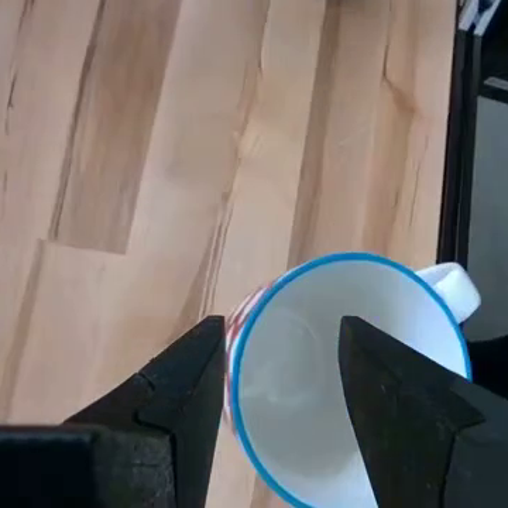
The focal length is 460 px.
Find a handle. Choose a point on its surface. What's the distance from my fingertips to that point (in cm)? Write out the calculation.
Where the fingertips would meet: at (290, 338), depth ≈ 11.0 cm
Handle: at (456, 288), depth ≈ 17.1 cm
Ahead = object depth - fingertip depth = 17.1 - 11.0 = 6.1 cm
Right of the fingertips ≈ 6.8 cm
Down from the fingertips ≈ -0.8 cm
Straight-line distance = √(ahead² + right² + down²) = √(6.1² + 6.8² + (-0.8)²) = 9.2 cm
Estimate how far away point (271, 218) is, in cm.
26.3
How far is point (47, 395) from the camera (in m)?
0.22
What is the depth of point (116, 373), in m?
0.23
